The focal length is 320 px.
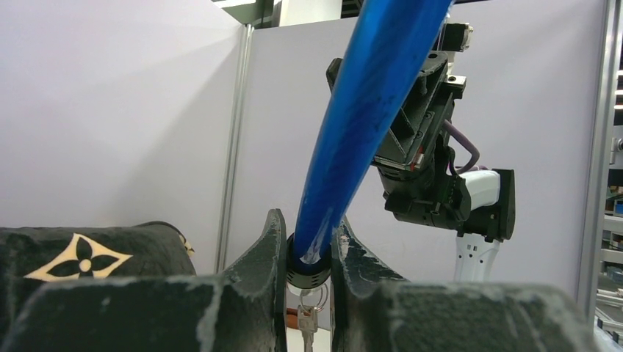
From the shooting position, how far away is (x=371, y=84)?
0.204 feet

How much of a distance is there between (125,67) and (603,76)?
3.611 ft

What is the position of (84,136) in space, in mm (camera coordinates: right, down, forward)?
(-514, -91, 696)

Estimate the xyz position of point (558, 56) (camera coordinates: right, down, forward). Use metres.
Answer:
(0.574, -0.287, 0.744)

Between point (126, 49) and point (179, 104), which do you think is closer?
point (126, 49)

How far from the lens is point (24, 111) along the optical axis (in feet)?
1.971

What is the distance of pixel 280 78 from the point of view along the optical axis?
1074 mm

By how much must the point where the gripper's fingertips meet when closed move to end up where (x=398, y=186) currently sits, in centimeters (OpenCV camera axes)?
(8.5, -0.9, 17.3)

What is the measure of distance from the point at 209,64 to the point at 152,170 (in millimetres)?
383

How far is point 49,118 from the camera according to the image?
637 mm

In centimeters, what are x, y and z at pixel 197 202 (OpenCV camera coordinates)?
(-37.7, 8.2, 100.8)

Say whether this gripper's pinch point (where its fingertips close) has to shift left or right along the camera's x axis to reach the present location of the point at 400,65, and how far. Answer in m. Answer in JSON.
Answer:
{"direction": "right", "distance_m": 0.018}

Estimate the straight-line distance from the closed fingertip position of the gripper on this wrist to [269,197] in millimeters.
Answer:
930

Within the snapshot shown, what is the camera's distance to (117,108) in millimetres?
759

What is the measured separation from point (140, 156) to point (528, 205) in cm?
97.6

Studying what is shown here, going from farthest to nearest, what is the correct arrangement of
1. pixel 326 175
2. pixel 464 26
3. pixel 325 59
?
pixel 325 59
pixel 464 26
pixel 326 175

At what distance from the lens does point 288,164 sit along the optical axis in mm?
1043

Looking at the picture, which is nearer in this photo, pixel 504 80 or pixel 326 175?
pixel 326 175

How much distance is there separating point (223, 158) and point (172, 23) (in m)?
0.433

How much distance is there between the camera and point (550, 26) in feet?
2.476

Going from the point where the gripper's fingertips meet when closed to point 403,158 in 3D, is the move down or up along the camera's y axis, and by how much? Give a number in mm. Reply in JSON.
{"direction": "up", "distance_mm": 32}

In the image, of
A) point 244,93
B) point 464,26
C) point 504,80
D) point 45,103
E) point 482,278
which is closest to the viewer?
point 464,26

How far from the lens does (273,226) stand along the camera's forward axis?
0.392ft

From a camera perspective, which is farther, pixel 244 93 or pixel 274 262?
pixel 244 93

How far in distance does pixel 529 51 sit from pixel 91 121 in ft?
3.431

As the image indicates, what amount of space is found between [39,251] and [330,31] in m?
0.916

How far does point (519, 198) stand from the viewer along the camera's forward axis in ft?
2.501
